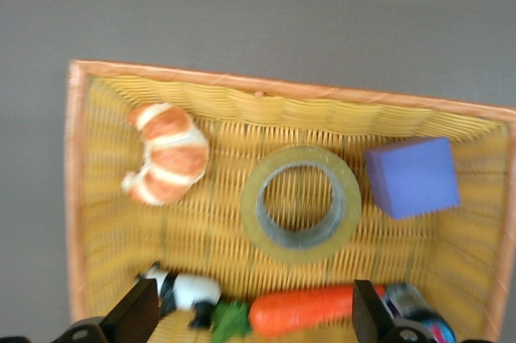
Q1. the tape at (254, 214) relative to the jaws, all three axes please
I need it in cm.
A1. Left: 1.1 cm, then up: 1.1 cm, then forward: 14.9 cm.

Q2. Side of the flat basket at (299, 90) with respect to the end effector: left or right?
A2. Right.

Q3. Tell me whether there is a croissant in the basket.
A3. Yes, there is a croissant in the basket.

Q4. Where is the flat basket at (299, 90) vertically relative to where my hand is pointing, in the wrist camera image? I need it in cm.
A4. Up: 12.2 cm.

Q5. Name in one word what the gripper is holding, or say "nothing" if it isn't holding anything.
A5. Nothing

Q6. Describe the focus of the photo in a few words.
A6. Slightly soft and blurry.

